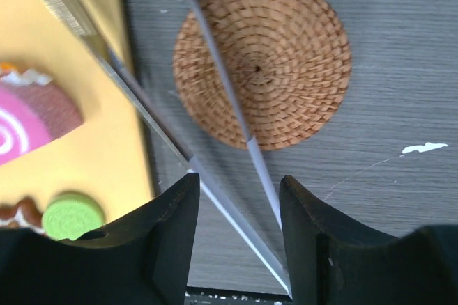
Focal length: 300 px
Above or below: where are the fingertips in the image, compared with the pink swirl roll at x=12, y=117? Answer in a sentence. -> In the image, the fingertips are below the pink swirl roll at x=12, y=117.
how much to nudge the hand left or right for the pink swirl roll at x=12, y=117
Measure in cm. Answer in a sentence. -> The lateral shift required before the jaws line up with the pink swirl roll at x=12, y=117 is 12.9 cm to the left.
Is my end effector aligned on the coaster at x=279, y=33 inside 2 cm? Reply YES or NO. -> NO
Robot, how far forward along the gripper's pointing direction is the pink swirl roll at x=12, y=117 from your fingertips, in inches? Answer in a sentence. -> Counting only the direction the gripper points, the pink swirl roll at x=12, y=117 is ahead of the jaw tips by 1.6 in.
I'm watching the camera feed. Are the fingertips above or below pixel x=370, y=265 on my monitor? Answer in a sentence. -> In the camera image, the fingertips are above pixel x=370, y=265.
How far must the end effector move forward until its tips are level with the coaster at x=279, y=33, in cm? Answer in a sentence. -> Along the tool axis, the coaster at x=279, y=33 sits beyond the tool tip by 7.9 cm.
